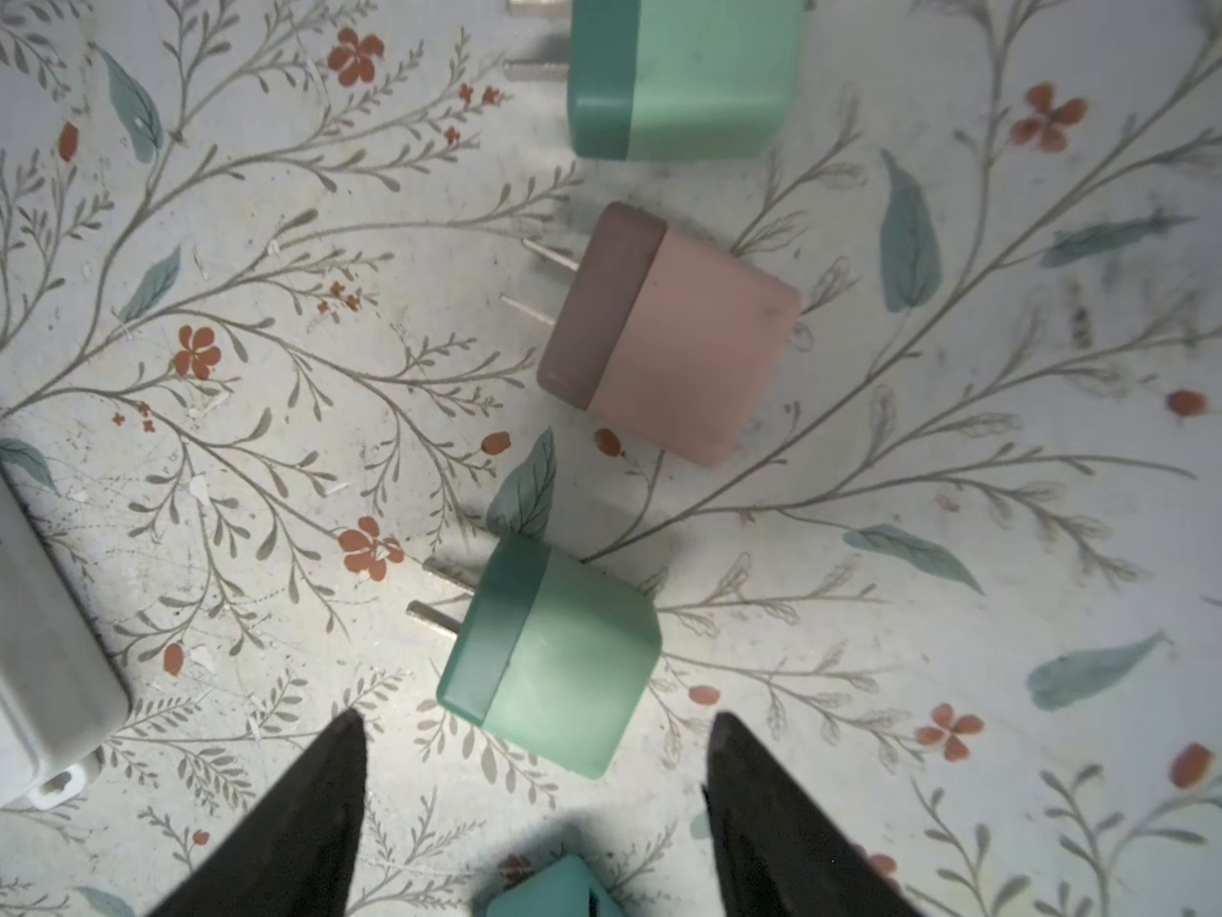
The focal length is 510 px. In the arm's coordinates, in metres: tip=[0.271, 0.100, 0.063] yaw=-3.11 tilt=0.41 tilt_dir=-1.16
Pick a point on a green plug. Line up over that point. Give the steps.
Green plug: pixel (547, 659)
Going straight down, the gripper lands at: (550, 663)
Offset right in the image ≈ 0.000 m
Offset up in the image ≈ 0.001 m
Image right, in the arm's axes = (cos(yaw), sin(yaw)) = (cos(-3.11), sin(-3.11)) = (-1.000, -0.032)
Image up, in the arm's axes = (-sin(yaw), cos(yaw)) = (0.032, -1.000)
Move = offset right · image right + offset up · image up = 0.000 · (-1.000, -0.032) + 0.001 · (0.032, -1.000) = (0.000, -0.001) m
New position = tip + move = (0.271, 0.100) + (0.000, -0.001) = (0.271, 0.099) m
Distance to move = √(0.000² + (-0.001)²) = 0.001 m
Already lined up (within 0.02 m)? 0.001 < 0.02, so yes
